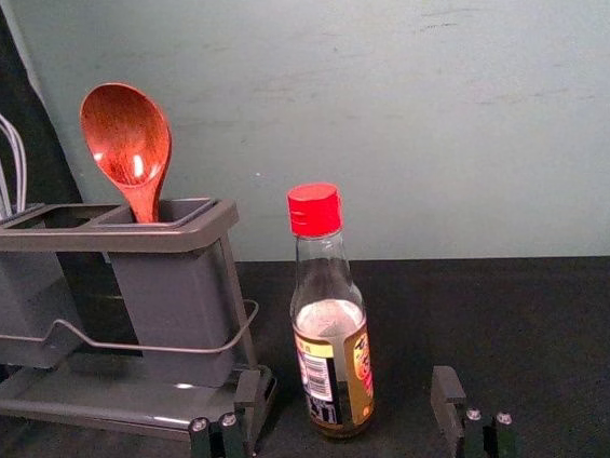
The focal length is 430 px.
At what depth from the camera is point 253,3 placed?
0.719 meters

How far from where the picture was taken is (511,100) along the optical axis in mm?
690

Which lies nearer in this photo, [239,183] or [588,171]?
[588,171]

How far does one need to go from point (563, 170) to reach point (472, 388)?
1.821 feet

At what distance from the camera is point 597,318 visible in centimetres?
36.7

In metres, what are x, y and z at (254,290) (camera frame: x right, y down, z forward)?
(-0.058, 0.071, 0.496)

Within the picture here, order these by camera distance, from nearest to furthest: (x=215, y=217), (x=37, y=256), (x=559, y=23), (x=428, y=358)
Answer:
(x=215, y=217) < (x=37, y=256) < (x=428, y=358) < (x=559, y=23)

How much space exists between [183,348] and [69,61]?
794 mm

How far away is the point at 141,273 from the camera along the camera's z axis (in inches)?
10.31

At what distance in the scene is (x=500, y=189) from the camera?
0.751 metres

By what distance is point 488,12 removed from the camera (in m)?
0.648

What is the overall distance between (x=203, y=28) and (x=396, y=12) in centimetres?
33.7

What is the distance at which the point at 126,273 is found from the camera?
0.872 ft

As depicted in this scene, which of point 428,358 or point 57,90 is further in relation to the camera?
point 57,90

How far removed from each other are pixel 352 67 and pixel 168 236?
0.588 m

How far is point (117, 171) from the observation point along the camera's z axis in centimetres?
28.8

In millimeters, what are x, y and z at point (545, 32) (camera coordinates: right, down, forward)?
(375, -305, 642)

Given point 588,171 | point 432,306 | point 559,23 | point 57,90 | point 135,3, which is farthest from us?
point 57,90

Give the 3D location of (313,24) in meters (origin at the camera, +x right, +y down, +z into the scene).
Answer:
(0.015, -0.346, 0.712)

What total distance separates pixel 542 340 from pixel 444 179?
457 mm

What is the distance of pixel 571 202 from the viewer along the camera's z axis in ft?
2.402

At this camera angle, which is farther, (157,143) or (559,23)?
(559,23)

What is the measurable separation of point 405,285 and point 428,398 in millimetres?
156
